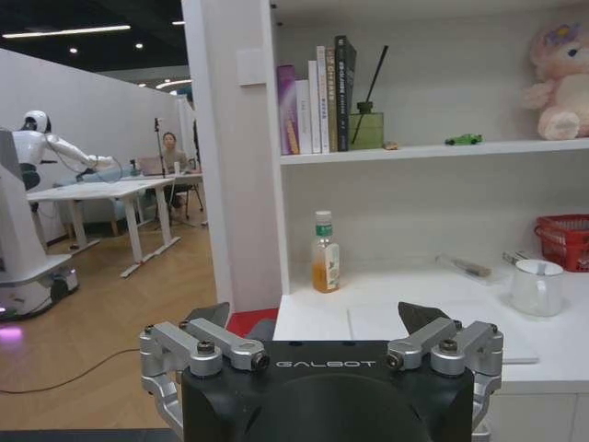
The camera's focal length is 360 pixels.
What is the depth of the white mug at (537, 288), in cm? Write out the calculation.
True size ~ 11.6 cm
Endpoints: (536, 315), (539, 259)
Size in the image = sqrt((539 - 536)**2 + (315 - 259)**2) = 56 px
Depth = focal length * true size / size in the image = 360 * 11.6 / 56 = 74.6 cm
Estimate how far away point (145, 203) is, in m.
4.946
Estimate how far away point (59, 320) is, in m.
2.442
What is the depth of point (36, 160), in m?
2.620
